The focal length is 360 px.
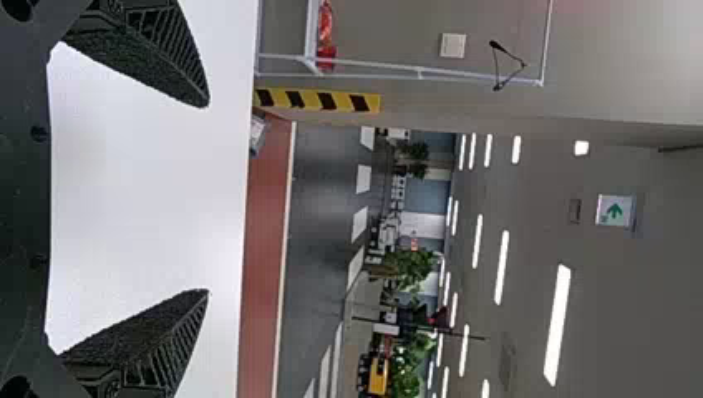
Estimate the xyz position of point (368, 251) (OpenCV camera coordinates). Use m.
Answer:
(0.432, 1.350, 9.035)

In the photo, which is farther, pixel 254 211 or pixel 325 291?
pixel 325 291

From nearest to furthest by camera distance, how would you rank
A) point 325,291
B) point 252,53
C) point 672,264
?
point 252,53 → point 672,264 → point 325,291

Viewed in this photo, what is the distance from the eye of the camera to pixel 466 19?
1.863 meters

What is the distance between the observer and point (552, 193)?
13.818ft

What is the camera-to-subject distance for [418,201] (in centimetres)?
1192.0

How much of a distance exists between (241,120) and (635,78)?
80.67 inches

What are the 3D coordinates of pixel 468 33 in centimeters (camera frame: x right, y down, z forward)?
(60.9, -85.5, 186.5)

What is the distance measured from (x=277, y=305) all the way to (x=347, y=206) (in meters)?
2.865

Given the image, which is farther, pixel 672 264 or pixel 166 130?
pixel 672 264

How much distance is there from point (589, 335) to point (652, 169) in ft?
4.945

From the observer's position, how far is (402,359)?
9870 millimetres

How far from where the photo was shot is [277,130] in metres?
2.730

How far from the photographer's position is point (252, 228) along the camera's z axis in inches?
99.67

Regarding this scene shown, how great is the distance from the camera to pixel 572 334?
3354mm

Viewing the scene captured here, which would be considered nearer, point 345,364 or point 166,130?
point 166,130

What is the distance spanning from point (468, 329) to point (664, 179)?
21.330ft

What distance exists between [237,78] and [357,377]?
9.051 m

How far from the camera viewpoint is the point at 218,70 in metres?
0.392

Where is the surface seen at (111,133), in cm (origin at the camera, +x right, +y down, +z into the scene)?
(-18.1, -4.8, 26.8)

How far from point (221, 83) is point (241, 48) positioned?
64 mm

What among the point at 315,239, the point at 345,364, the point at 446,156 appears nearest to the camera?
the point at 315,239

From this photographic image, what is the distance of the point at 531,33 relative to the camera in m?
1.810
